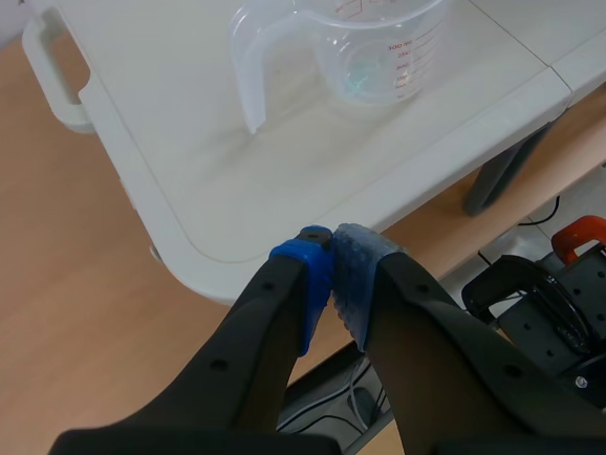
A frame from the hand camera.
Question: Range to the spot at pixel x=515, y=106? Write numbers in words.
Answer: two hundred fifty-nine millimetres

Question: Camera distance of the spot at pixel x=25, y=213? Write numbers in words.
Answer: five hundred sixty millimetres

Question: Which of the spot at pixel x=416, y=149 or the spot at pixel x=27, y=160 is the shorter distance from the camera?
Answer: the spot at pixel x=416, y=149

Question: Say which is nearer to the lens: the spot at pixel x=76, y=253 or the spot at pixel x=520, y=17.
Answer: the spot at pixel x=520, y=17

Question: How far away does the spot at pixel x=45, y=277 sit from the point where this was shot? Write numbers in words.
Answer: five hundred twenty-four millimetres

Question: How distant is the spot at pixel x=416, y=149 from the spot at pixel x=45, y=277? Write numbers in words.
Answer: four hundred ninety-seven millimetres

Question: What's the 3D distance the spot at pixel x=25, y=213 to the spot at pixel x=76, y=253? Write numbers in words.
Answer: one hundred eight millimetres

